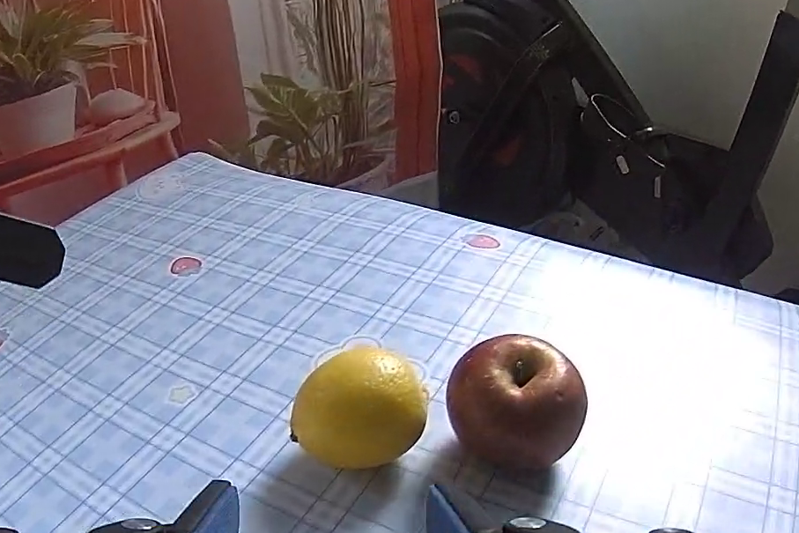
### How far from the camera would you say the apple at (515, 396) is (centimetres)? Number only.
27.3

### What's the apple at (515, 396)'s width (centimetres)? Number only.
6.4

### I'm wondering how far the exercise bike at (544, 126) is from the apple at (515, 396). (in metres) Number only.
0.959

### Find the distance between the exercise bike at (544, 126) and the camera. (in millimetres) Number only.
1091

